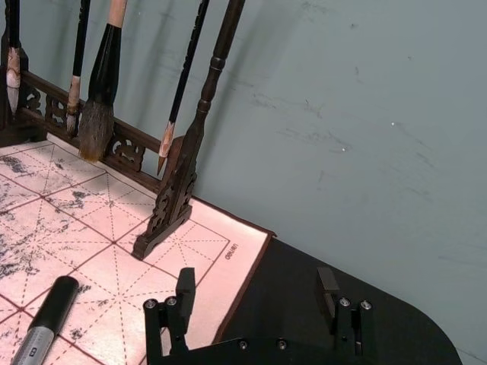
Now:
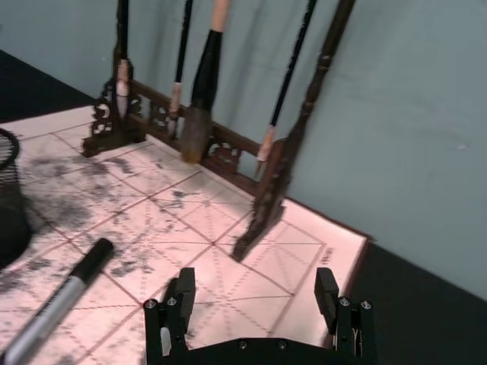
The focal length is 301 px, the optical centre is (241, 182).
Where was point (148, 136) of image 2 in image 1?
[49, 135]
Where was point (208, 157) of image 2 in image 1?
[110, 155]
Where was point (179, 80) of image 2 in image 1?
[78, 73]
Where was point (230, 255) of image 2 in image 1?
[131, 253]
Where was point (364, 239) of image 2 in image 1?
[267, 235]
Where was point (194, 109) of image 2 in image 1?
[92, 103]
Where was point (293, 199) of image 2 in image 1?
[200, 199]
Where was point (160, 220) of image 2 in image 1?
[55, 220]
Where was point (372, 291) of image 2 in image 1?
[270, 281]
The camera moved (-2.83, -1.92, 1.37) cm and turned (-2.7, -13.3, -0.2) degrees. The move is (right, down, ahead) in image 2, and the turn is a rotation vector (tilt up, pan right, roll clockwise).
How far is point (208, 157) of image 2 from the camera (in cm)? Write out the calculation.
In image 1: (110, 155)
Lens distortion: small
Without the rotation = (110, 155) rotated by (2.7, 13.3, 0.2) degrees = (186, 143)
Parallax in x = 186 - 208 = -22 px
Pixels from centre = 186 - 241 = -55 px
Depth = (focal length * move right - pixels from centre * move ahead) / parallax = (301 * (-2.83) - (-55) * 1.37) / (-22) = (-851.83 - (-75.35)) / (-22) = -776.48 / (-22) = 35.3 cm
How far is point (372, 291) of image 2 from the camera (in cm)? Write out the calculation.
In image 1: (270, 281)
Lens distortion: small
Without the rotation = (270, 281) rotated by (2.7, 13.3, 0.2) degrees = (342, 270)
Parallax in x = 342 - 372 = -30 px
Pixels from centre = 342 - 241 = 101 px
Depth = (focal length * move right - pixels from centre * move ahead) / parallax = (301 * (-2.83) - 101 * 1.37) / (-30) = (-851.83 - 138.37) / (-30) = -990.2 / (-30) = 33.0 cm
